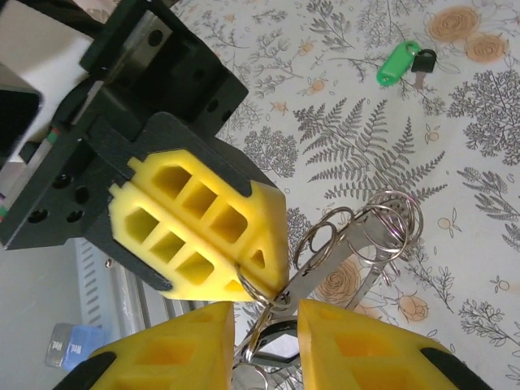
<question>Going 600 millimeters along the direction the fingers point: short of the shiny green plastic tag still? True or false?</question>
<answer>False.</answer>
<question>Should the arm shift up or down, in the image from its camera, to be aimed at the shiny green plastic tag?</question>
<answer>Up from the camera's view.</answer>
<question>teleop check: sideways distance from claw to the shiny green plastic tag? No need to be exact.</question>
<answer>My estimate is 130 millimeters right.</answer>
